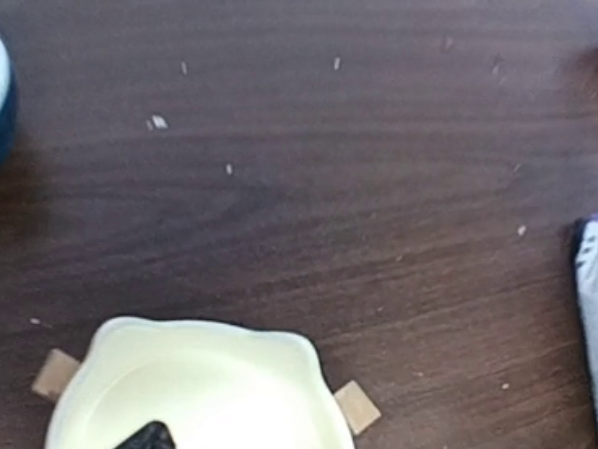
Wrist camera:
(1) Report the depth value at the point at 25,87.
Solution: ~327 mm
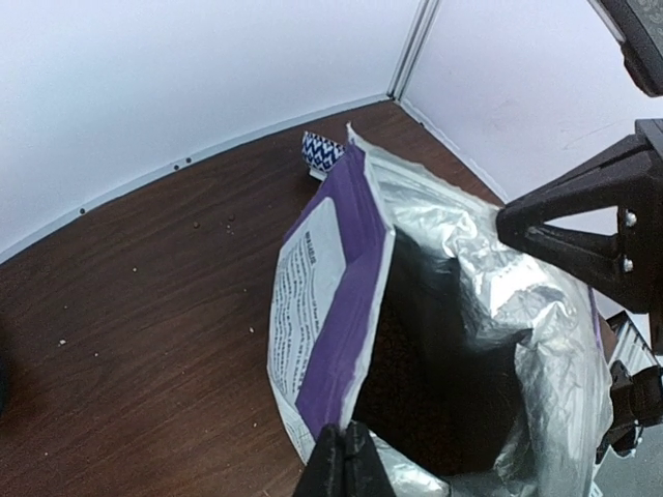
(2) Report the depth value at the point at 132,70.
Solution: ~353 mm
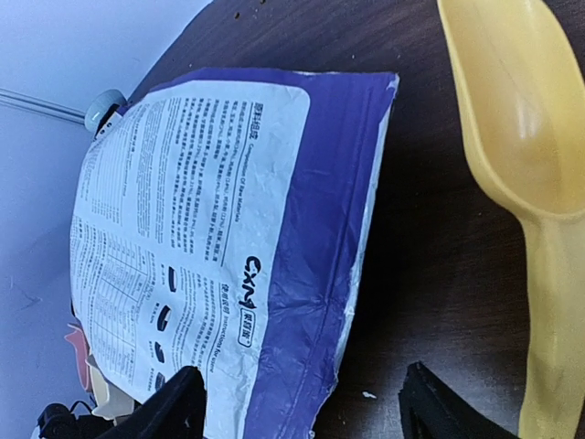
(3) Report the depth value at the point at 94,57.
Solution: ~523 mm
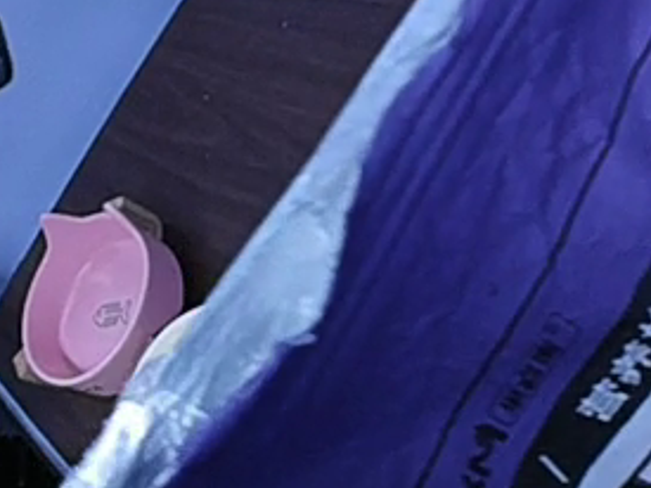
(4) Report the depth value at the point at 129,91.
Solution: ~705 mm
